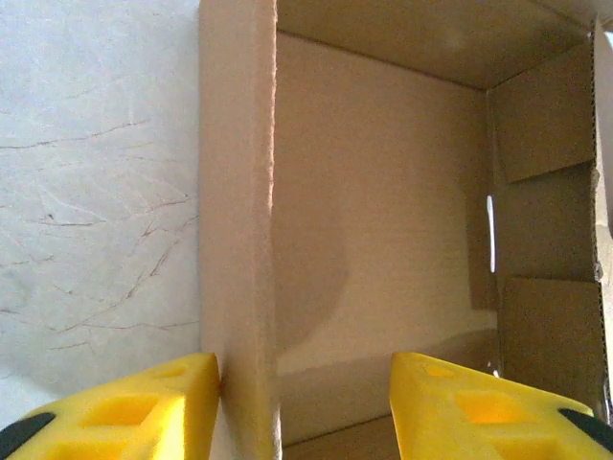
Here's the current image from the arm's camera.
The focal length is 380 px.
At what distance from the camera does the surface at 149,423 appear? 2.4 inches, roughly.
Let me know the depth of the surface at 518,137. I'd estimate 6.9 inches.
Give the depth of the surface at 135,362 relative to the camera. It's 4.3 inches away.
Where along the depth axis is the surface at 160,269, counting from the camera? Looks like 4.5 inches.
